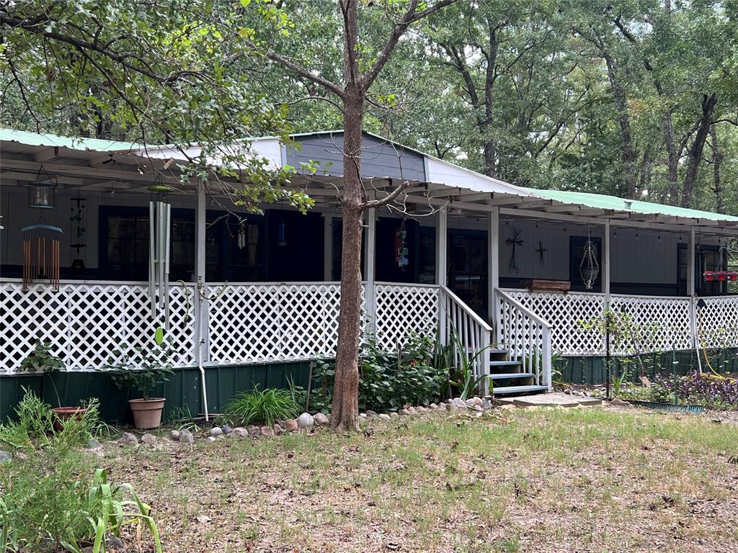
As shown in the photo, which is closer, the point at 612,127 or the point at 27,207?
the point at 27,207

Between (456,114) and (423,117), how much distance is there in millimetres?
1694

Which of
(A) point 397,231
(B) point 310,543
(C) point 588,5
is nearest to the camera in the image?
(B) point 310,543

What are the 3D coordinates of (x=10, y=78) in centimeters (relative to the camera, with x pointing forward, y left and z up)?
(1508, 671, 372)

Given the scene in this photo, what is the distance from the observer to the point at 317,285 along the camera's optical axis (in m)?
10.6

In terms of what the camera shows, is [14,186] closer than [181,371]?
No

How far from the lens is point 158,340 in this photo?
888 cm

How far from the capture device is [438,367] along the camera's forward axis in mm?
11211

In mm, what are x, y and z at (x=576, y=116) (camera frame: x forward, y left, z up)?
(29141, -7522, 5801)

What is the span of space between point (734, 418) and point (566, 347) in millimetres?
3597

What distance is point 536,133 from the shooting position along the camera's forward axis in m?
29.9

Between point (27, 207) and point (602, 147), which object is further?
point (602, 147)

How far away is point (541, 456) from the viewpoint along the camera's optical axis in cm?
736

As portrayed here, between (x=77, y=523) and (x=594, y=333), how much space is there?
10.6 metres

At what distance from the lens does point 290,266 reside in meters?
14.0

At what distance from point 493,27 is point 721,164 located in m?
11.9

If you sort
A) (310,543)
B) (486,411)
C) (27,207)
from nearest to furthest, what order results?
(310,543) < (486,411) < (27,207)

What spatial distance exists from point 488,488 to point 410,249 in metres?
8.99

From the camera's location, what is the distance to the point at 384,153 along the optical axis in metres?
12.3

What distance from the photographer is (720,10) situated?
76.8ft

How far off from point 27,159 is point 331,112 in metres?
12.9

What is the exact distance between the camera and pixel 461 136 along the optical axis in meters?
25.5

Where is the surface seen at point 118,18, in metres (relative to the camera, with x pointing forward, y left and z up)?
(5.58, 1.73, 1.79)
